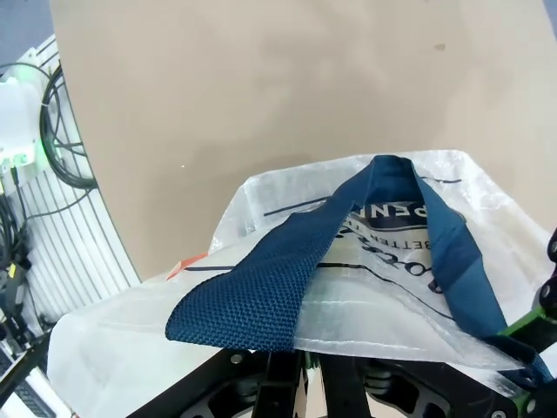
<question>Find the distance between the spot at (247, 88) and the camera. Tell me briefly.</question>
<answer>12.0 in or so.</answer>
<question>Not the pixel distance, the real one: how far is the spot at (141, 63) from the spot at (214, 91)? Tell me briefly.</question>
<answer>roughly 3.6 in</answer>
<question>The spot at (214, 91) or the spot at (10, 211): which one is nearer the camera? Tell me briefly.</question>
<answer>The spot at (214, 91).</answer>
<question>Can you tell how far the spot at (188, 53) is from the camera? Answer in a sentence.</question>
<answer>It's roughly 11.5 in from the lens.</answer>
<question>What is the depth value of the spot at (141, 63)? Tell me briefly.</question>
<answer>Maybe 11.6 in.</answer>
